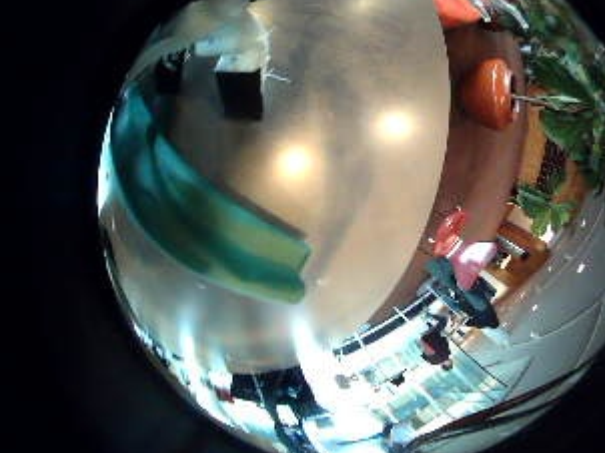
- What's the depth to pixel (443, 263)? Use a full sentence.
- The camera is separated from pixel (443, 263) by 148.4 cm.
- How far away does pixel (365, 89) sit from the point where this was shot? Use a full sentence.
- The distance from the camera to pixel (365, 89) comes out to 4.8 cm.
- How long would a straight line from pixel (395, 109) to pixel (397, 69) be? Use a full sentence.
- Between pixel (395, 109) and pixel (397, 69), the distance is 2.4 cm.
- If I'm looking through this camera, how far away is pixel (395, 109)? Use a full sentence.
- The estimated depth of pixel (395, 109) from the camera is 5.3 cm.
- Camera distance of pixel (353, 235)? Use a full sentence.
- In this image, the depth of pixel (353, 235) is roughly 9.5 cm.
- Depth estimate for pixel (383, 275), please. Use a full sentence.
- The estimated depth of pixel (383, 275) from the camera is 12.8 cm.
